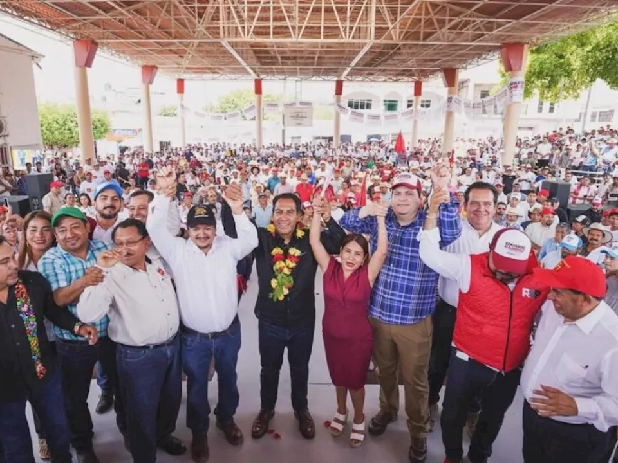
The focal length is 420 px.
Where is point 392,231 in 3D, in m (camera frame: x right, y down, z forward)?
(0.55, 0.00, 2.79)

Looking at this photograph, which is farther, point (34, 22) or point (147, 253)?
point (34, 22)

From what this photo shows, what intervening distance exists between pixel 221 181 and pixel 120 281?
368 inches

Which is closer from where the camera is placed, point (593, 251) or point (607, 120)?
point (593, 251)

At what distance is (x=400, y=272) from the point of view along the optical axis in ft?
8.88

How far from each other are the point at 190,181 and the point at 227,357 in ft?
32.5

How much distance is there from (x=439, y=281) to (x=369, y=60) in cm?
2166

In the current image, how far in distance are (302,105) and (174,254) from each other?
846 inches

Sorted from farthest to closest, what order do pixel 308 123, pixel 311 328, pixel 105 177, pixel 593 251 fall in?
1. pixel 308 123
2. pixel 105 177
3. pixel 593 251
4. pixel 311 328

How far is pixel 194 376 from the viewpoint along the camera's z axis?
2.73 meters

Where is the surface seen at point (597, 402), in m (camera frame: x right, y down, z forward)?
(1.25, 0.75, 1.81)

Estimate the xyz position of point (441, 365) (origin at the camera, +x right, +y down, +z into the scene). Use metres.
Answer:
(1.01, 1.03, 3.21)

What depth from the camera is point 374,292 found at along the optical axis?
282 cm

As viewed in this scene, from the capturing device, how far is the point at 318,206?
9.19 ft

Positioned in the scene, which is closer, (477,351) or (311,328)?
(477,351)

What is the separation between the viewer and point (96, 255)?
8.99 ft

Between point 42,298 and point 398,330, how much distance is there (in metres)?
2.06

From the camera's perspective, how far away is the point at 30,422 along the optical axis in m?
3.21

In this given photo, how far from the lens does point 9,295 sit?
7.14ft

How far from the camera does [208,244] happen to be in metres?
2.66

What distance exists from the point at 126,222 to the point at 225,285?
2.24ft

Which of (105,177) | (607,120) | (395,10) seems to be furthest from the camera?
(607,120)

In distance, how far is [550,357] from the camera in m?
1.99
